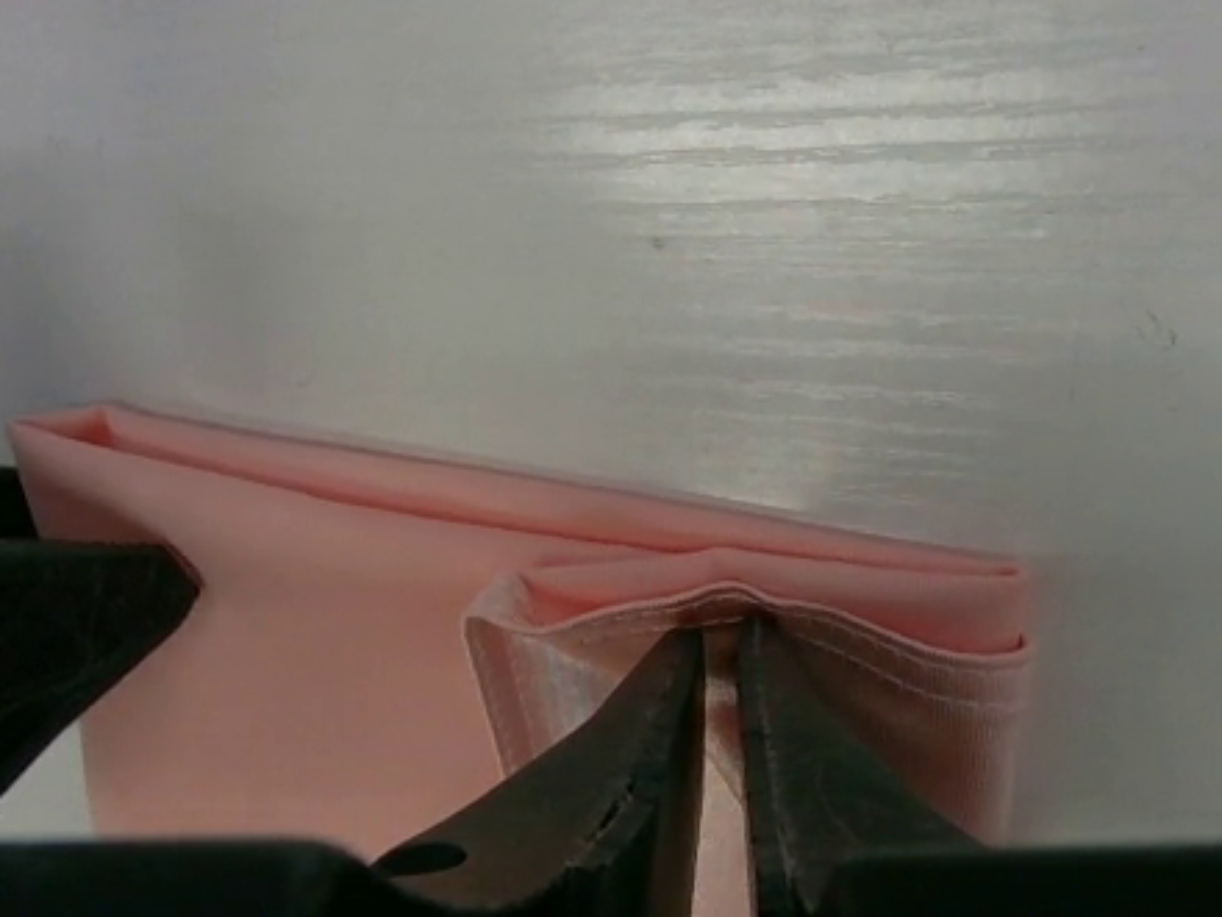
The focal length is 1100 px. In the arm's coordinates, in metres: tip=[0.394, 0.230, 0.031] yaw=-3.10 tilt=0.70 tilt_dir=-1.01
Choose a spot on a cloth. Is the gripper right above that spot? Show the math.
Cloth: at (406, 623)
Where the gripper would land: (722, 650)
Error right in the image ~ -0.054 m
Error up in the image ~ -0.004 m
Image right, in the arm's axes = (cos(yaw), sin(yaw)) = (cos(-3.10), sin(-3.10)) = (-0.999, -0.042)
Image up, in the arm's axes = (-sin(yaw), cos(yaw)) = (0.042, -0.999)
Move = error right * image right + error up * image up = -0.054 * (-0.999, -0.042) + (-0.004) * (0.042, -0.999) = (0.054, 0.006) m
Goal = tip + move = (0.394, 0.230) + (0.054, 0.006) = (0.448, 0.236) m
Length of the move = sqrt(0.054**2 + 0.006**2) = 0.054 m
Lined up (within 0.02 m)? 0.054 >= 0.02, so no
